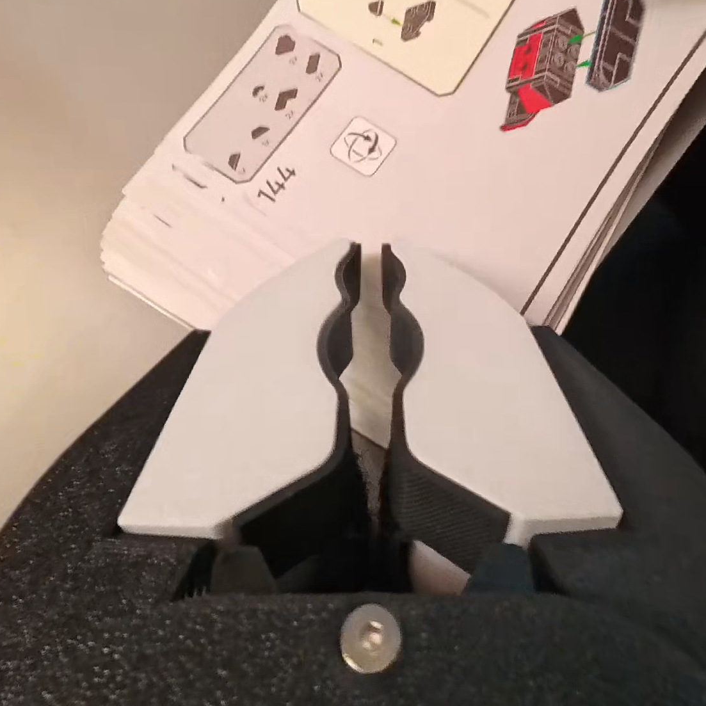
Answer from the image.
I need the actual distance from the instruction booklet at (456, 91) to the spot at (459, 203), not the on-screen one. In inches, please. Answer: Looks like 1.5 in.
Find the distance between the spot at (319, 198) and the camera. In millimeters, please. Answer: It's 156 mm away.
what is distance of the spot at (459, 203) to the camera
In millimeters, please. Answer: 154 mm.
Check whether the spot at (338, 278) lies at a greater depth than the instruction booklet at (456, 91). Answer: no
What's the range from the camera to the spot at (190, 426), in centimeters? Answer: That's 8.1 cm.
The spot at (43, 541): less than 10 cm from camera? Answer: yes
